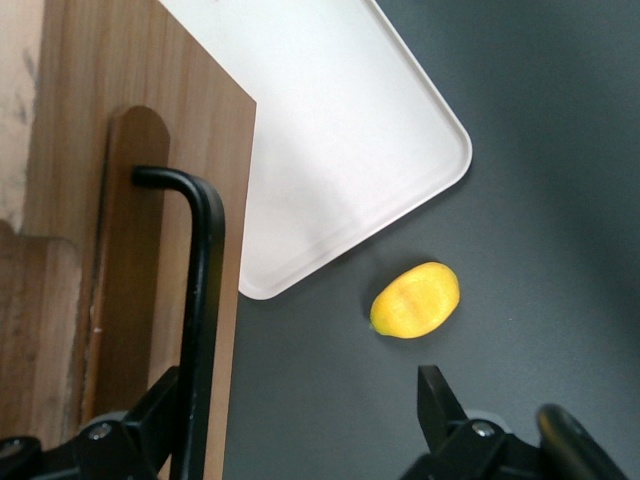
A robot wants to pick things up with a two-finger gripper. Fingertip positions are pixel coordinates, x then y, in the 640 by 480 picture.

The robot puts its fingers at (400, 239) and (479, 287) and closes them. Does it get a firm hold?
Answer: No

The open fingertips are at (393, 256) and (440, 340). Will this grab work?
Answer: Yes

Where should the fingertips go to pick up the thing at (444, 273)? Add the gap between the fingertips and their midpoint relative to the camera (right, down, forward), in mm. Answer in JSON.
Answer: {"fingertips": [[387, 269], [441, 331]], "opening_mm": 74, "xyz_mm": [83, 55, 356]}

